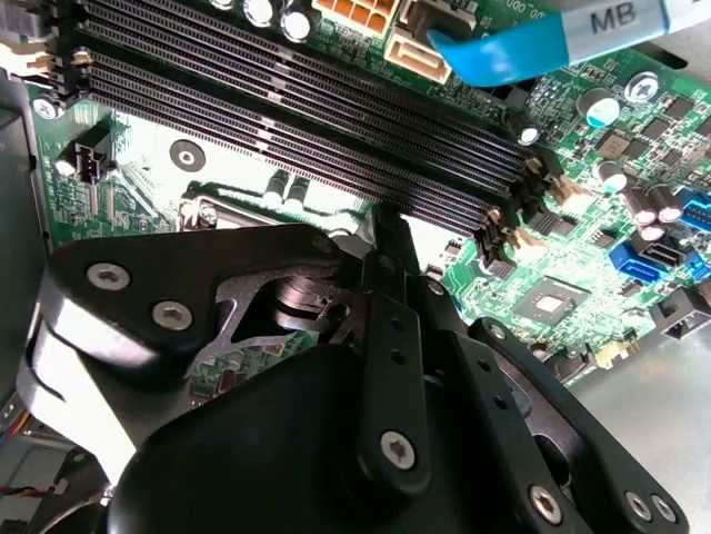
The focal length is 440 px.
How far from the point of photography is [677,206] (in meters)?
0.128

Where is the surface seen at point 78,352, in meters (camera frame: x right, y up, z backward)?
(-0.043, -0.014, -0.069)

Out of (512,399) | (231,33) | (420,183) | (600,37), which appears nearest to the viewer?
(600,37)

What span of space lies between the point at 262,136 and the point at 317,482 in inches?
3.96

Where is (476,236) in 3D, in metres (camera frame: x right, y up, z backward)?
(0.041, 0.010, -0.148)

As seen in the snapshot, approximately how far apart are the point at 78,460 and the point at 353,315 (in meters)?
0.170

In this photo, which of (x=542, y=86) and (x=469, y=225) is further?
(x=469, y=225)

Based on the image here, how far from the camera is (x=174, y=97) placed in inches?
4.91

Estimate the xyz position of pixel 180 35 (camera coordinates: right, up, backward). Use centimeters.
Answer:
(-4.5, 6.0, -11.4)

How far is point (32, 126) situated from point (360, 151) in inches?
4.60

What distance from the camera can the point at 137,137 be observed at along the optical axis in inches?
5.60

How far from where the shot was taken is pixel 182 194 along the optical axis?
0.155 meters

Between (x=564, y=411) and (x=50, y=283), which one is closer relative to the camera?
(x=50, y=283)

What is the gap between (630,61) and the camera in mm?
114

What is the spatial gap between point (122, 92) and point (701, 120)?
0.540 feet

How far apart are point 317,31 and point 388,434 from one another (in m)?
0.101

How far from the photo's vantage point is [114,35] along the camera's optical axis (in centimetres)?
11.4

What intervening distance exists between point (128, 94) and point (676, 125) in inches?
6.17

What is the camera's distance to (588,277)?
0.166 meters

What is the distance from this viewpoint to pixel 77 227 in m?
0.172

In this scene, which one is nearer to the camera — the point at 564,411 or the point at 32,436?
the point at 564,411

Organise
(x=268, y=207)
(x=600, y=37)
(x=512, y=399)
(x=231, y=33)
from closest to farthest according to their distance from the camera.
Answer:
(x=600, y=37) → (x=512, y=399) → (x=231, y=33) → (x=268, y=207)

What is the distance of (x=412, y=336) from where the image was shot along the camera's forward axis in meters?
0.092
